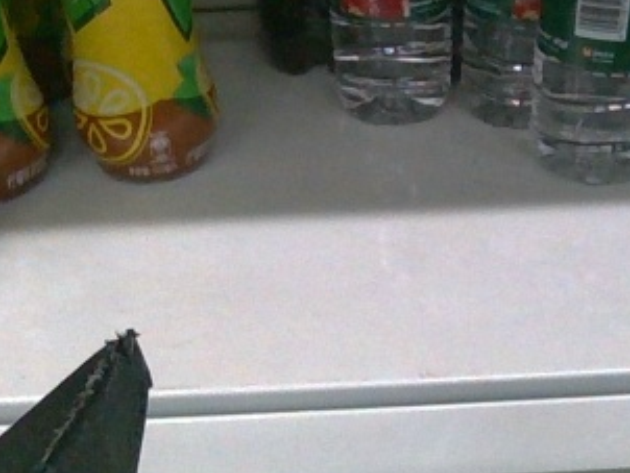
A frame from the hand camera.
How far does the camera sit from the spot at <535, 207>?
about 38.0 cm
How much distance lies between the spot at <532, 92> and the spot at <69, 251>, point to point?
about 22.3 cm
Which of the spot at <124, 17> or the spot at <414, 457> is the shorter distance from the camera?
the spot at <414, 457>
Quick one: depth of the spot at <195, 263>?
about 36.0 cm
